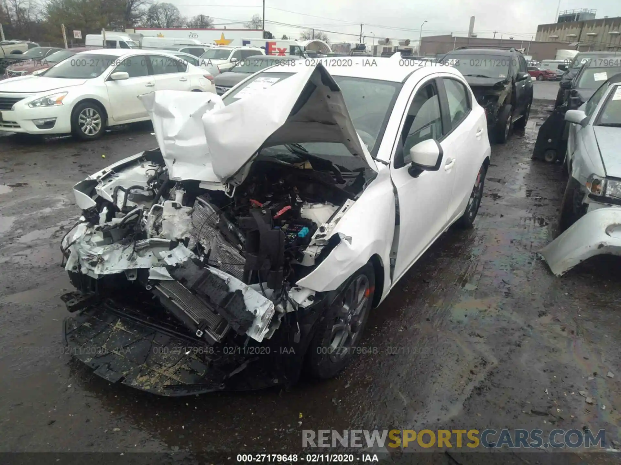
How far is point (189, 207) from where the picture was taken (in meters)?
2.86

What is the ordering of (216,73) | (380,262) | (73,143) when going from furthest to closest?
(216,73), (73,143), (380,262)

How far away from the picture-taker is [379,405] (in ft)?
8.41

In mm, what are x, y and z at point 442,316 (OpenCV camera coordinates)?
(1069, 682, 3451)

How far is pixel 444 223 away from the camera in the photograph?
395 centimetres

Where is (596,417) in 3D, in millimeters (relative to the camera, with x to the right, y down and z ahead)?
(1705, 1102, 2539)

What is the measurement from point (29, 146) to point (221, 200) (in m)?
6.96

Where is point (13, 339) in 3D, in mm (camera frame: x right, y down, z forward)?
(-2062, 742, 2961)

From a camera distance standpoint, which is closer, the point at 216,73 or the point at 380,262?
the point at 380,262

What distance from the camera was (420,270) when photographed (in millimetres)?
4121

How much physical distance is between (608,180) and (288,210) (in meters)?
3.34

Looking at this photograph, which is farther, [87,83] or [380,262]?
[87,83]

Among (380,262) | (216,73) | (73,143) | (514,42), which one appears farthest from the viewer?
(514,42)

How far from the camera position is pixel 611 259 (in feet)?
14.4

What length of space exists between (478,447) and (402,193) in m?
1.60

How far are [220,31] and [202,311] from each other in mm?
32189

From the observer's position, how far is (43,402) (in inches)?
97.0

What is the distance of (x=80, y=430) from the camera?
2303 mm

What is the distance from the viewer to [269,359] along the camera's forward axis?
7.87ft

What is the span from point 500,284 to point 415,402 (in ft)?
5.99

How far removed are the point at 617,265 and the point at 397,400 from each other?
314cm

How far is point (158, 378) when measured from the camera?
2.35 m
